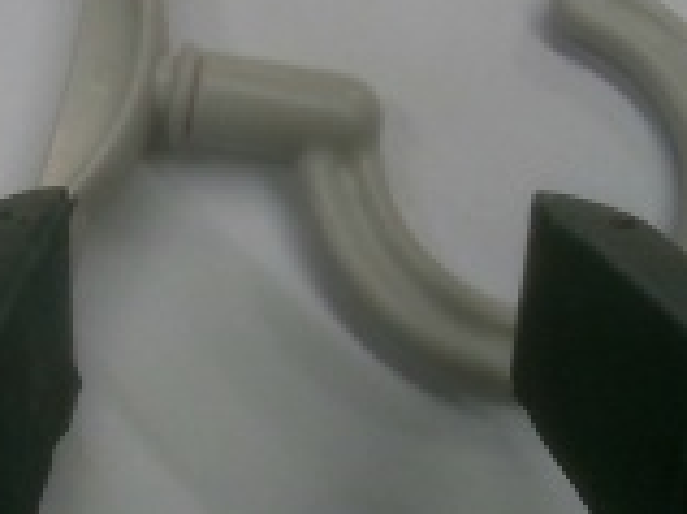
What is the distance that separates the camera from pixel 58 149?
0.117 metres

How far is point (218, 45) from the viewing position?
133mm

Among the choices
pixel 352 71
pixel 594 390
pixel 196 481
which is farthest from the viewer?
pixel 352 71

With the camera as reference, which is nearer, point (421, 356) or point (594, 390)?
point (594, 390)

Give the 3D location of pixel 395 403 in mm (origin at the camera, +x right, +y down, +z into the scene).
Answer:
(6, 18, 120)

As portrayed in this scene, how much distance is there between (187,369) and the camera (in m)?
0.118

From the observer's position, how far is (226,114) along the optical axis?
11.9cm

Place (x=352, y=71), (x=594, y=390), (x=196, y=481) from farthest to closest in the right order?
(x=352, y=71), (x=196, y=481), (x=594, y=390)

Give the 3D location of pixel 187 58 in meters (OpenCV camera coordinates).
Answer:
(-0.020, -0.026, 0.120)

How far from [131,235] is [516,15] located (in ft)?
0.213

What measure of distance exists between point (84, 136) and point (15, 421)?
0.181 ft

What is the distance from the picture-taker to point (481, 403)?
0.400 ft

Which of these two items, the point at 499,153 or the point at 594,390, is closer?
the point at 594,390

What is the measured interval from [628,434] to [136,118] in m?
0.069

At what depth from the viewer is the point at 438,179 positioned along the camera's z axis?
13.1 cm

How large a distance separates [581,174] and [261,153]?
44 millimetres

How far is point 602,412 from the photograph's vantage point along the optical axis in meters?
0.085

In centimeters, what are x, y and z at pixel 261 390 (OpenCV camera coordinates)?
(-1.1, 1.7, 11.8)

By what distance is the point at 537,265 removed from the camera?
9.4 cm

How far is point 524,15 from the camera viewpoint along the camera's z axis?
141mm

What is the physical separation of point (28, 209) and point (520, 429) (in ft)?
0.221

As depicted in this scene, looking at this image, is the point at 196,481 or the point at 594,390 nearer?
the point at 594,390
